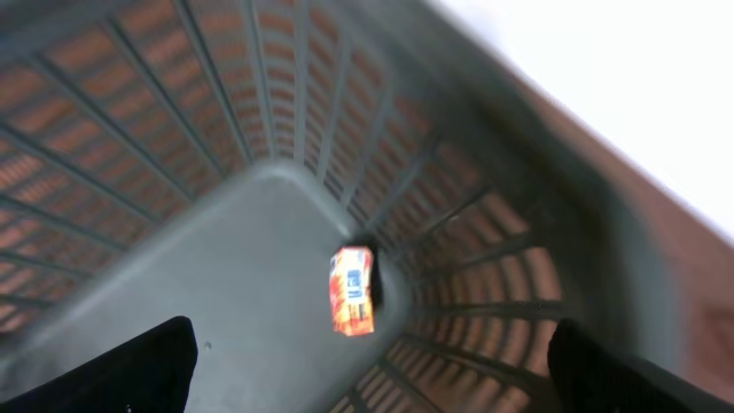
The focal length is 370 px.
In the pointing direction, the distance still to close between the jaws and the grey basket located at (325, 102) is 19.2 cm.
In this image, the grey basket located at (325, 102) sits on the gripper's left.
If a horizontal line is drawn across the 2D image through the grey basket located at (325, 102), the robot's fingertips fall below it.
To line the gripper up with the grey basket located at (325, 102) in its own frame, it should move 3.0 cm left and 2.4 cm up.
